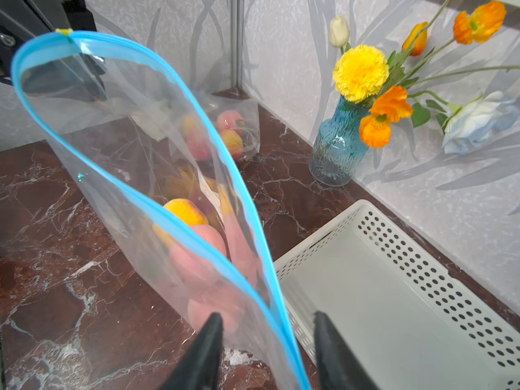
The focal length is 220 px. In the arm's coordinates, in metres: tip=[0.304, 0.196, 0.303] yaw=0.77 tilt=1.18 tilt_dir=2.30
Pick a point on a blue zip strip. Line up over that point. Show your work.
Blue zip strip: pixel (51, 46)
Spot straight below the gripper: (243, 377)
Gap right in the image ≈ -0.146 m
Gap up in the image ≈ 0.135 m
Image right, in the arm's axes = (cos(yaw), sin(yaw)) = (cos(0.77), sin(0.77)) = (0.718, 0.696)
Image up, in the arm's axes = (-sin(yaw), cos(yaw)) = (-0.696, 0.718)
Move = gap right * image right + gap up * image up = -0.146 * (0.718, 0.696) + 0.135 * (-0.696, 0.718) = (-0.199, -0.005) m
New position = tip + move = (0.304, 0.196) + (-0.199, -0.005) = (0.105, 0.191) m
Distance to move = sqrt((-0.199)^2 + (-0.005)^2) = 0.199 m
Lined up to begin with (within 0.02 m)? 0.199 >= 0.02, so no
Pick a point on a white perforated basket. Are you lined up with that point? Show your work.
White perforated basket: pixel (426, 337)
Spot straight below the gripper: (243, 377)
Gap right in the image ≈ 0.306 m
Gap up in the image ≈ 0.054 m
Image right, in the arm's axes = (cos(yaw), sin(yaw)) = (cos(0.77), sin(0.77)) = (0.718, 0.696)
Image up, in the arm's axes = (-sin(yaw), cos(yaw)) = (-0.696, 0.718)
Move = gap right * image right + gap up * image up = 0.306 * (0.718, 0.696) + 0.054 * (-0.696, 0.718) = (0.182, 0.252) m
New position = tip + move = (0.304, 0.196) + (0.182, 0.252) = (0.486, 0.448) m
Distance to move = sqrt(0.182^2 + 0.252^2) = 0.311 m
Lined up (within 0.02 m)? 0.311 >= 0.02, so no
